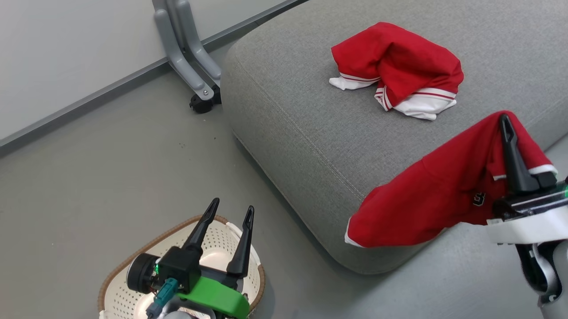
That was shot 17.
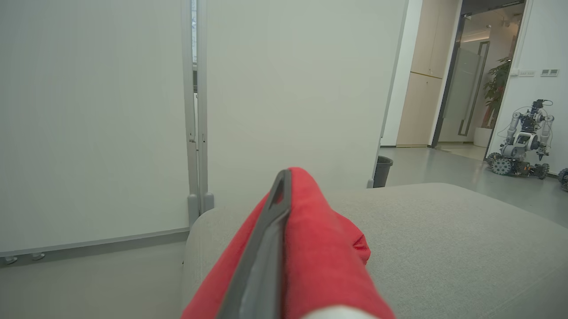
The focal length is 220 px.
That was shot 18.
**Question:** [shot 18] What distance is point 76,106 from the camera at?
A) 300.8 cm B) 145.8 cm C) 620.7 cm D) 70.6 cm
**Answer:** D

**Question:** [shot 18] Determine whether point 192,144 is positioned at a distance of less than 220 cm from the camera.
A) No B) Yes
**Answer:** B

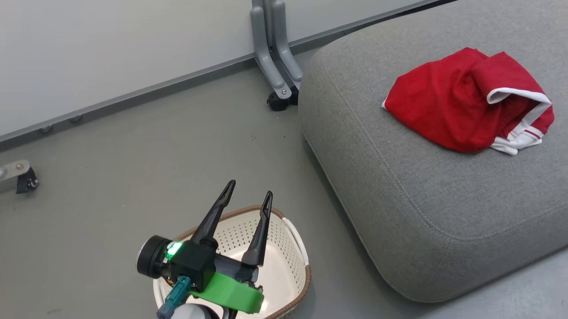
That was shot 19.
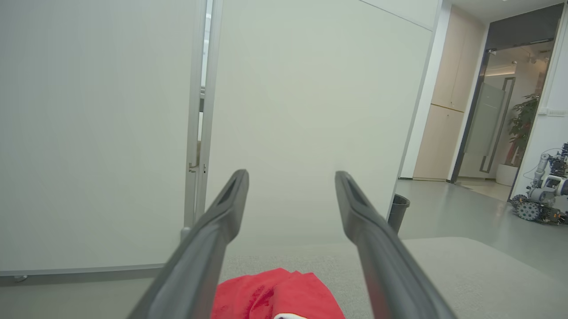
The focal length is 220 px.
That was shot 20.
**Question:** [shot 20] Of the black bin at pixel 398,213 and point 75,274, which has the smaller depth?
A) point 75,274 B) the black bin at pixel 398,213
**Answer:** A

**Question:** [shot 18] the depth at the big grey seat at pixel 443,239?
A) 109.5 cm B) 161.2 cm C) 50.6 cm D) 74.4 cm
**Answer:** C

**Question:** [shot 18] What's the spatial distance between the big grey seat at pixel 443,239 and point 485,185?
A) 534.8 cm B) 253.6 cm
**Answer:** B

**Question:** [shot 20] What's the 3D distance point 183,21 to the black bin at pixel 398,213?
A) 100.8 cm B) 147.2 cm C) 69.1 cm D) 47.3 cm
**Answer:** B

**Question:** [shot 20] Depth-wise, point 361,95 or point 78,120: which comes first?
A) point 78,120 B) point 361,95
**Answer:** A

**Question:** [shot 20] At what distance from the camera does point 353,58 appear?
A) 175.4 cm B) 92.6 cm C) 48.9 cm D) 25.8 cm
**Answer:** B

